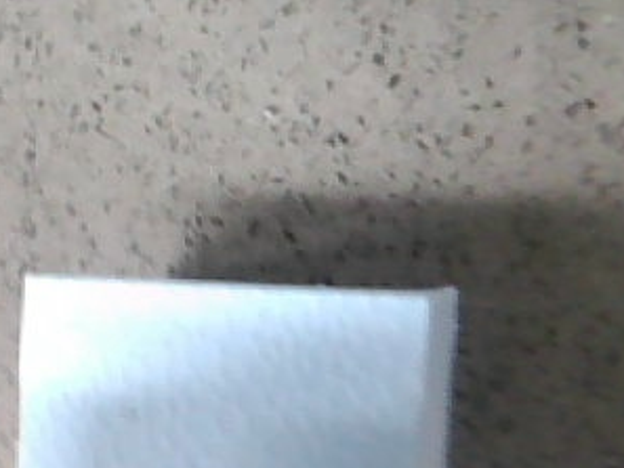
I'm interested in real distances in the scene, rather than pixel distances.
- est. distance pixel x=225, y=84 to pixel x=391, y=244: 1.8 inches.
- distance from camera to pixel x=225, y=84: 8.3 inches.
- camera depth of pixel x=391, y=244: 7.9 inches.
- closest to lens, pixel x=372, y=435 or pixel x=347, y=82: Pixel x=372, y=435.
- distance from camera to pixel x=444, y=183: 7.9 inches.
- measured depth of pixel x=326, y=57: 8.2 inches.
